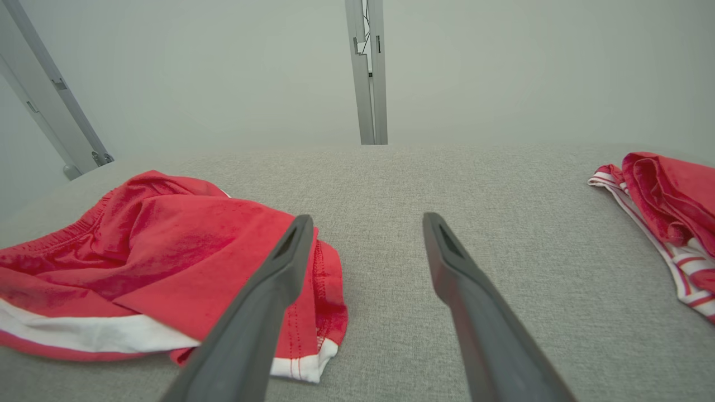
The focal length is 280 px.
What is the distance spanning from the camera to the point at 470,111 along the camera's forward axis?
67.0 centimetres

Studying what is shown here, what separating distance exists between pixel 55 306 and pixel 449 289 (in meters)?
0.29

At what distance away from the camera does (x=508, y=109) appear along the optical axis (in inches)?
25.56

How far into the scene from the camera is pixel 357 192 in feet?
1.05

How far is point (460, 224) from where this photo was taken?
0.26 meters

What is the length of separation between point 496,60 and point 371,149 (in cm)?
39.4

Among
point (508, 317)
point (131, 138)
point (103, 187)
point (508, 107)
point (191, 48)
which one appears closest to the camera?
point (508, 317)

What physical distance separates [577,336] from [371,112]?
0.64 meters

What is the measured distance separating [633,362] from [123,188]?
0.40 m

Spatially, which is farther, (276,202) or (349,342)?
(276,202)

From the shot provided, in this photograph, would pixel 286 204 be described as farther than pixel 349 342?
Yes

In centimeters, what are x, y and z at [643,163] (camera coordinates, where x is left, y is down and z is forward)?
(-27.1, -3.4, 24.9)

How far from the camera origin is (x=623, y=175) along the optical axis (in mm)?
263

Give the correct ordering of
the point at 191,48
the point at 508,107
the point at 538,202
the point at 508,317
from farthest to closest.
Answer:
the point at 191,48 > the point at 508,107 > the point at 538,202 > the point at 508,317

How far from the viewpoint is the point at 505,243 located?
236 millimetres

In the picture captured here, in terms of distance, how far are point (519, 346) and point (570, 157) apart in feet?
1.31

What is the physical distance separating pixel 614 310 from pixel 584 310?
0.067 feet

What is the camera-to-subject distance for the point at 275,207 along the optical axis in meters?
0.31

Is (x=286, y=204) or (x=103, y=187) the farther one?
(x=103, y=187)

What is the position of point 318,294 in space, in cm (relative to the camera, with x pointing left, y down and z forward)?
(2.5, 6.2, 17.9)

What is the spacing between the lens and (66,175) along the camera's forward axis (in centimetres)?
90.4

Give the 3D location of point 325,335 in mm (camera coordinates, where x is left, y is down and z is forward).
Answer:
(20, 88, 178)

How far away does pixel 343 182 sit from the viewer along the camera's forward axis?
1.124 feet
